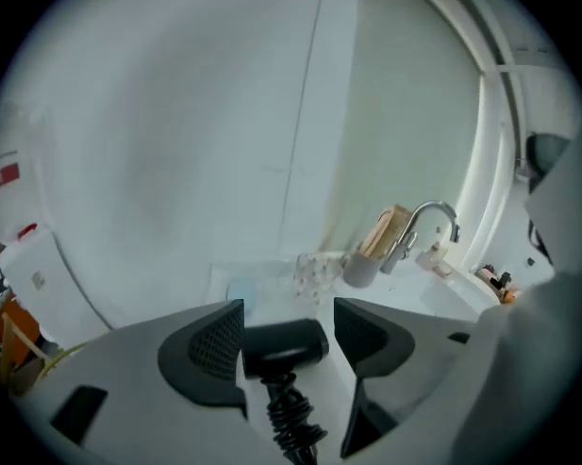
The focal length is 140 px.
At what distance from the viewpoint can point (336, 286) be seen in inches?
13.77

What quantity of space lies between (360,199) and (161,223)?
0.650m

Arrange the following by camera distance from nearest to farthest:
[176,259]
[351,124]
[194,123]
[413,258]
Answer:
[194,123] < [176,259] < [351,124] < [413,258]

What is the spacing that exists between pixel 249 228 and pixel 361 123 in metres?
0.514

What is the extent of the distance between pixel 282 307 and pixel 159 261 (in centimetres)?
35.4

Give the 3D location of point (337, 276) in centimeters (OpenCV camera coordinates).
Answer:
(12.6, 12.1, 36.9)

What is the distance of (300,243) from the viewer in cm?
38.1

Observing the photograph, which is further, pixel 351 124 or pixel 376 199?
pixel 376 199

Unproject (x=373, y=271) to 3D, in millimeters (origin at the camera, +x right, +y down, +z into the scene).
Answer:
(211, 100, 332)

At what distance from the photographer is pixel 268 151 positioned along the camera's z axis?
265 millimetres

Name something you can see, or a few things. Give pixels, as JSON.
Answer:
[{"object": "hair dryer", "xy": [283, 346]}]

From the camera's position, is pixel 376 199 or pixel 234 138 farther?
pixel 376 199

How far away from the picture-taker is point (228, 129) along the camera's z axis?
0.231 meters

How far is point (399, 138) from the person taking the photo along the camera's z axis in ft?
1.486

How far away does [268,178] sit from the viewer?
0.291 m

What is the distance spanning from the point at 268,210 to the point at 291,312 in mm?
232

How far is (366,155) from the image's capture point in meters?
0.453

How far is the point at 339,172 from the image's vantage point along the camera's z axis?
1.481 ft
